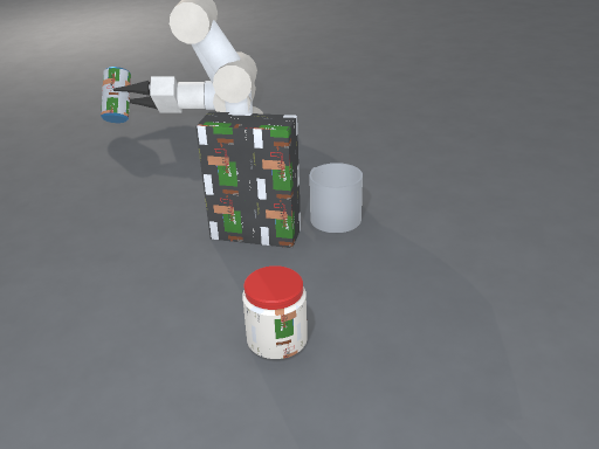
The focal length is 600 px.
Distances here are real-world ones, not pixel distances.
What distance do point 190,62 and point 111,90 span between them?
56.3 cm

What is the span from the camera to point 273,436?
697mm

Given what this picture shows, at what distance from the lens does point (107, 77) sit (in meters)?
1.409

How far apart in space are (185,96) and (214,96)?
7.3 centimetres

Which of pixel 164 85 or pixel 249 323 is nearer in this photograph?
pixel 249 323

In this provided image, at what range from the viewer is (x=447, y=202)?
1.129 m

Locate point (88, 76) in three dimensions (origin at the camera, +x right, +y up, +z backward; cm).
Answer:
(-66.6, 46.7, -184.5)

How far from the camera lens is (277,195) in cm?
96.8

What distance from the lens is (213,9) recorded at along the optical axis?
1.327 metres

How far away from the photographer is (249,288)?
768mm

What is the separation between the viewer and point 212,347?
2.694 ft

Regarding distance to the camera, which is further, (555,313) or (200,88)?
(200,88)

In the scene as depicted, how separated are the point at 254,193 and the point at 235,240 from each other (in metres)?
0.105

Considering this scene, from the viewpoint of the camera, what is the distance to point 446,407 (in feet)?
2.401

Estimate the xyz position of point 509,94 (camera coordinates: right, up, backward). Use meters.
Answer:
(0.527, 0.330, -1.568)

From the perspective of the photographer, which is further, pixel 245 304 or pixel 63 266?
pixel 63 266

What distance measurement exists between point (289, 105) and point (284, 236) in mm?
646
